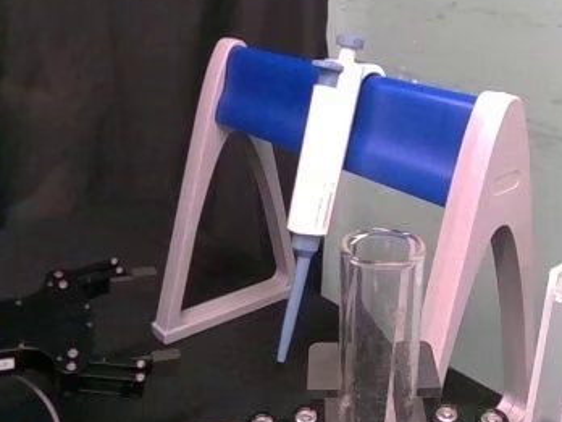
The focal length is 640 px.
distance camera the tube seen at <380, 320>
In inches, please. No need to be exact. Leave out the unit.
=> 5
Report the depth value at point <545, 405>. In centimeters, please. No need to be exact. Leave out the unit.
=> 38
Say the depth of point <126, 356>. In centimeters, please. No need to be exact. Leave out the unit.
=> 61
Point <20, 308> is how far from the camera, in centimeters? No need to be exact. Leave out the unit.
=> 44
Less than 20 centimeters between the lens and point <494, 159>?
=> No.
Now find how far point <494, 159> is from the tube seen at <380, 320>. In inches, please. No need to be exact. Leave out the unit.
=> 10
